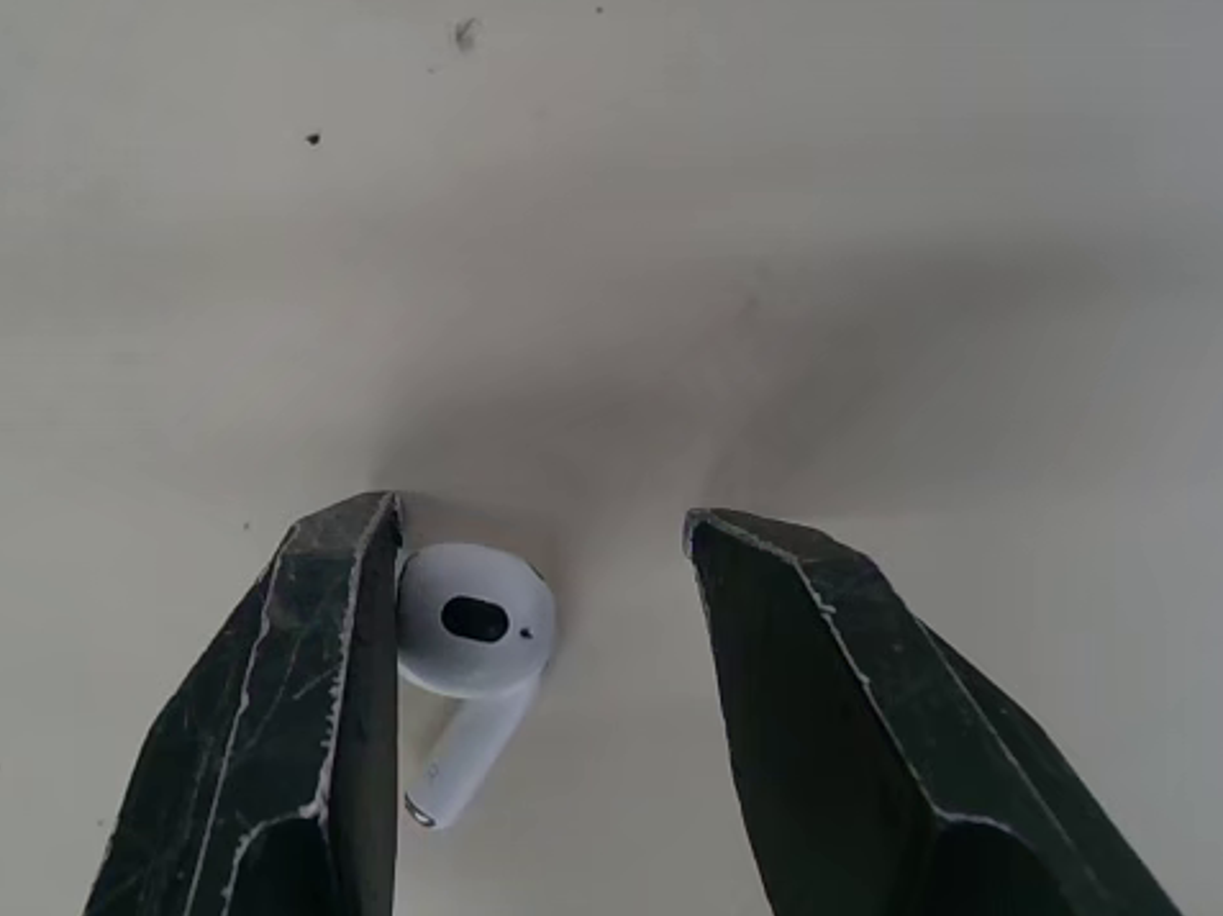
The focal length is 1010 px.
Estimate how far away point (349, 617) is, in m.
0.073
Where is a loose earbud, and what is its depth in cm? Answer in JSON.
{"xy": [462, 655], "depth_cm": 9.7}
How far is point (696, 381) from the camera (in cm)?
10.6
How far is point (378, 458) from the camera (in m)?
0.106
